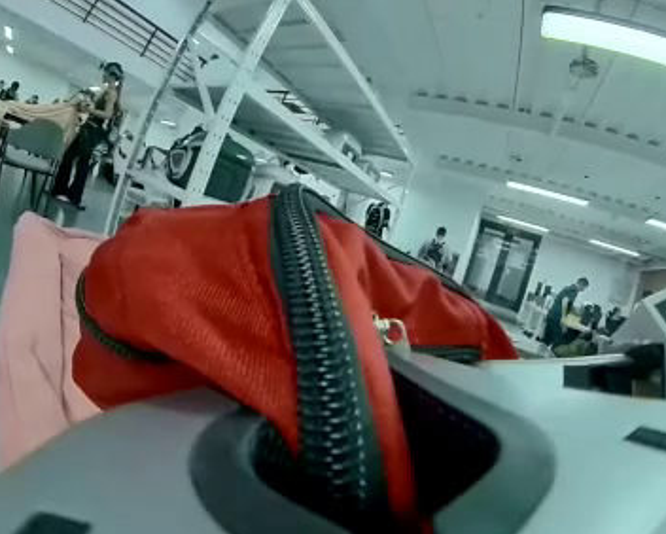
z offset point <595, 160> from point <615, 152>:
0.54 m
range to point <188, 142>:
0.95 m
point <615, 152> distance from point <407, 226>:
3.30 m
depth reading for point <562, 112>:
1.82 m
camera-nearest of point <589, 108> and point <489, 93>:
Point <589, 108>
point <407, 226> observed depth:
4.81 m
